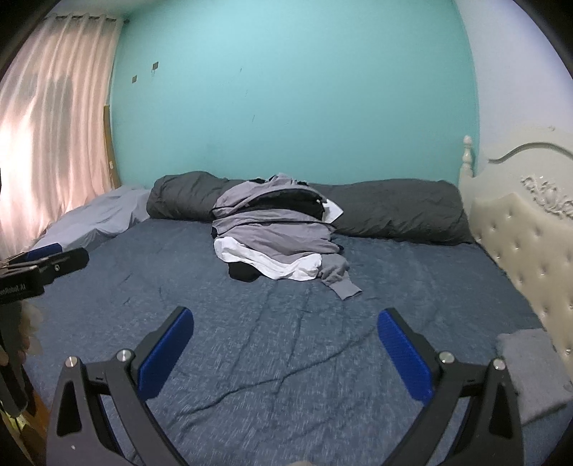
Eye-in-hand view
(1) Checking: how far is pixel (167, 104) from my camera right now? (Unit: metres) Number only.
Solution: 1.224
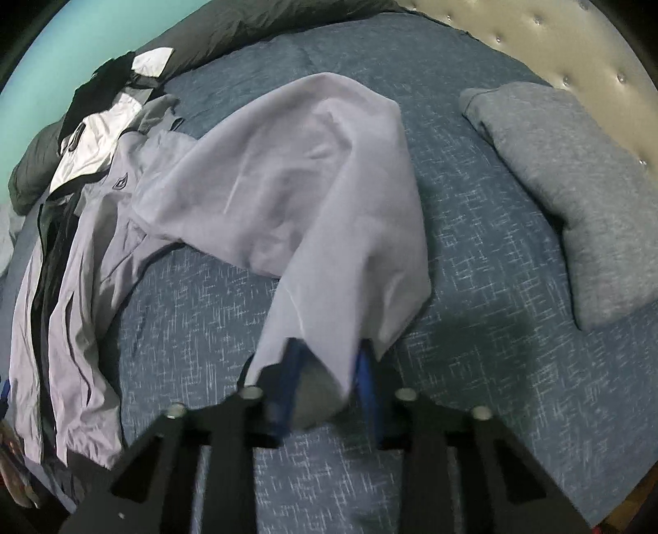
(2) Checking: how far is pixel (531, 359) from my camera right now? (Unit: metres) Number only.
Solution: 0.134
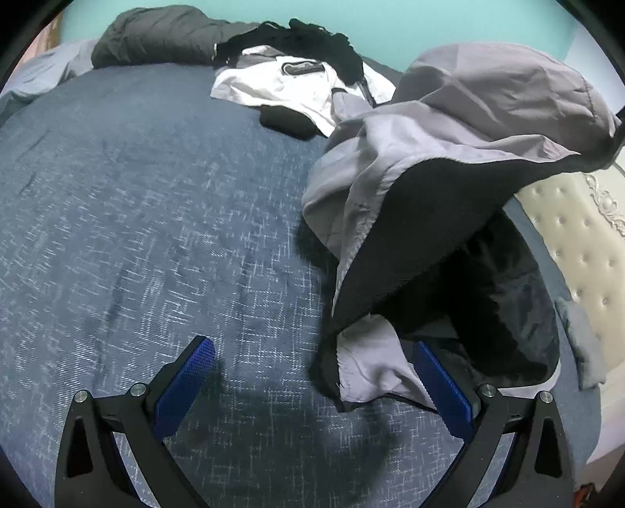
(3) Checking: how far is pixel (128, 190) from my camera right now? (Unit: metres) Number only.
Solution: 0.172
